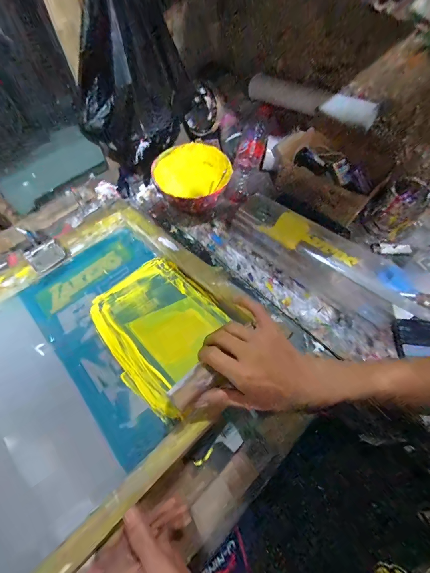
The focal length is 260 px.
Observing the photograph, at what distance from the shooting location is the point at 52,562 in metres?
0.275

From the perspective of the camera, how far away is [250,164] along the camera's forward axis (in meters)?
0.643

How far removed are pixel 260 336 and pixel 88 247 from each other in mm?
436

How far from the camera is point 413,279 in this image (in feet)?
1.683

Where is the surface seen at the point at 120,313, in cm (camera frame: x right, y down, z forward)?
(-16.6, 4.8, 46.5)

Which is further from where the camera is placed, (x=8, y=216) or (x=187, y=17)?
(x=8, y=216)

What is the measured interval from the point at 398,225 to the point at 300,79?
1.285ft

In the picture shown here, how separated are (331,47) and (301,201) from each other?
295mm

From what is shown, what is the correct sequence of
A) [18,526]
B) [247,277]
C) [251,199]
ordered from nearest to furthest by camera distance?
1. [18,526]
2. [247,277]
3. [251,199]

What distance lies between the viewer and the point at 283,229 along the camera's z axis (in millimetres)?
578

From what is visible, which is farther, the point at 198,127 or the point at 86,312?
the point at 198,127

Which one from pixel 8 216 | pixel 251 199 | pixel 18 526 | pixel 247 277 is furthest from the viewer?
pixel 8 216

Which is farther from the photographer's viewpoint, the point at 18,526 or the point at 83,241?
the point at 83,241

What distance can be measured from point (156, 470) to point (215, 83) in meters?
0.820

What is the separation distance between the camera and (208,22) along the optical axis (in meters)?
0.593

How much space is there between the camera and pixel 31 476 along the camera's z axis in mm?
396

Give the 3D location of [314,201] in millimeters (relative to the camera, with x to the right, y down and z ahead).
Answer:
(228, -194, 602)

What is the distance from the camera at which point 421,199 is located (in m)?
0.545

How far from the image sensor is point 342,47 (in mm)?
519

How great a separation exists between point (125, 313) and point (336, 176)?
21.39 inches

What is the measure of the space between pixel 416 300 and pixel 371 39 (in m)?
0.491

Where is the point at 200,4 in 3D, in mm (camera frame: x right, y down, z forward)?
(-31, -614, 572)

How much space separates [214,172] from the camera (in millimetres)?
628
